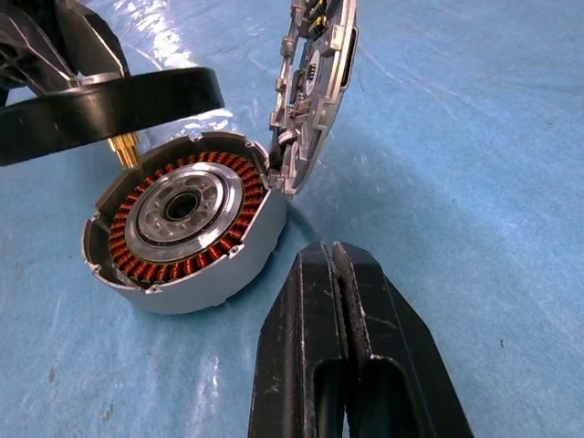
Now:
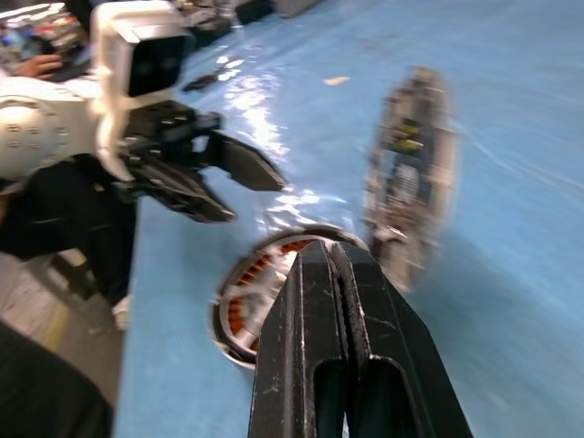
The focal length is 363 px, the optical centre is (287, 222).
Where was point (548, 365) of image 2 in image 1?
[395, 250]
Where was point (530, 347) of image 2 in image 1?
[382, 236]
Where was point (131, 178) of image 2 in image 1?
out of view
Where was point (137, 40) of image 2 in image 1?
out of view
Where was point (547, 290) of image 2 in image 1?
[403, 185]
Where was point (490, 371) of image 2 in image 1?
hidden
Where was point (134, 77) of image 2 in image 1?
out of view
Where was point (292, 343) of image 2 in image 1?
on the gripper
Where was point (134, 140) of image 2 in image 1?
out of view
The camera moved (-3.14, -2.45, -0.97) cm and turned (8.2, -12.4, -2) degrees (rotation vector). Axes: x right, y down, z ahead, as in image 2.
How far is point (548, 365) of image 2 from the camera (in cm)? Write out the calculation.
Match in image 1: (395, 250)
Lens distortion: small
Corrected for the turn = (395, 250) rotated by (-8.2, 12.4, 2) degrees = (490, 315)
Shift in x = 490 - 548 = -58 px
Pixels from centre = 490 - 287 = 203 px
Depth = (focal length * move right - pixels from centre * move ahead) / shift = (363 * (-3.14) - 203 * (-0.97)) / (-58) = (-1139.82 - (-196.91)) / (-58) = -942.91 / (-58) = 16.3 cm
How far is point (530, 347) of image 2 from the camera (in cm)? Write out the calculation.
Match in image 1: (382, 236)
Lens distortion: small
Corrected for the turn = (382, 236) rotated by (-8.2, 12.4, 2) degrees = (474, 298)
Shift in x = 474 - 530 = -56 px
Pixels from centre = 474 - 287 = 187 px
Depth = (focal length * move right - pixels from centre * move ahead) / shift = (363 * (-3.14) - 187 * (-0.97)) / (-56) = (-1139.82 - (-181.39)) / (-56) = -958.43 / (-56) = 17.1 cm
